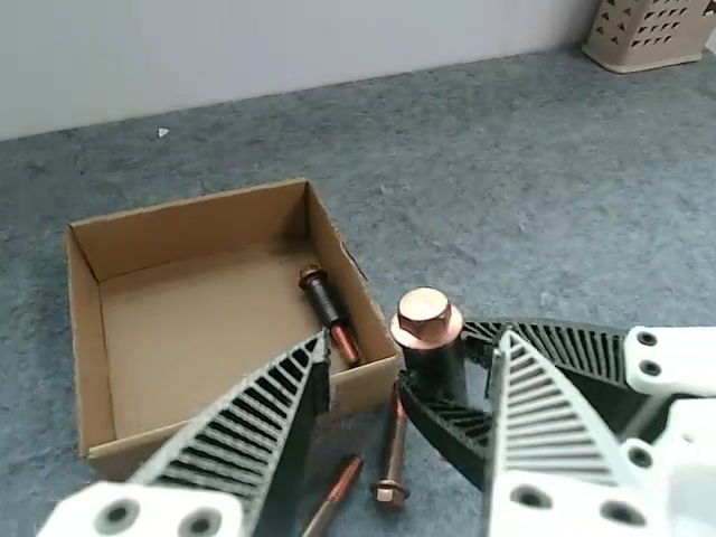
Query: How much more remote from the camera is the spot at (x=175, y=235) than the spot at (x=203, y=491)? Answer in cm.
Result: Around 25.7 centimetres, I think.
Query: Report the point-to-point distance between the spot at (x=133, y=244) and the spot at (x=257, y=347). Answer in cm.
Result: Somewhere around 10.4 centimetres.
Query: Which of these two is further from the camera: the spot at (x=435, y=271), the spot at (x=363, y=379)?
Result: The spot at (x=435, y=271), I'd say.
